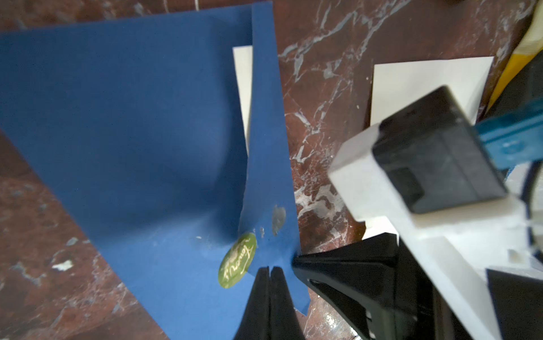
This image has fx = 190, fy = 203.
The distance from the camera to the round green sticker is 112 millimeters.
The distance from the camera to the letter paper is 98 millimeters.
From the image, the width of the round green sticker is estimated at 16 millimeters.
The actual distance between the letter paper at pixel (243, 82) and the round green sticker at pixel (237, 260) is close to 93 millimeters.
